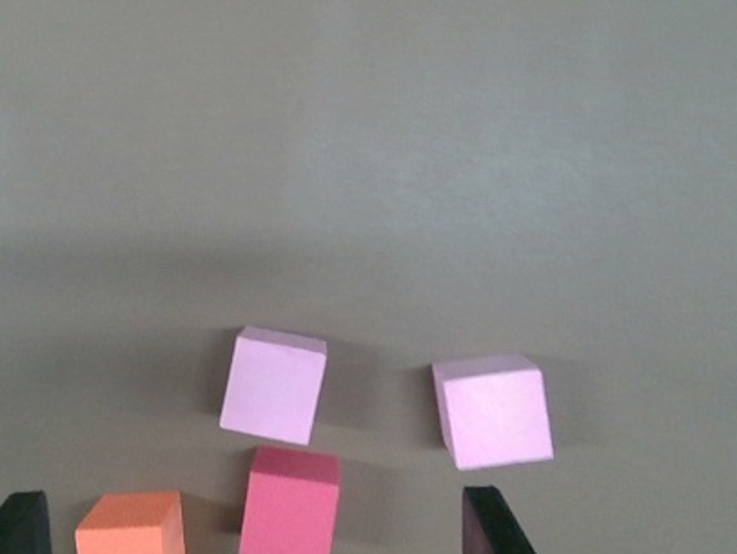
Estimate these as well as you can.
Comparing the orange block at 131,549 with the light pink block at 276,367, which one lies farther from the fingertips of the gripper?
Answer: orange block
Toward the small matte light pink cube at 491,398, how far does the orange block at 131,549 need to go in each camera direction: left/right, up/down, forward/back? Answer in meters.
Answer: right by 0.237, up by 0.105 and back by 0.015
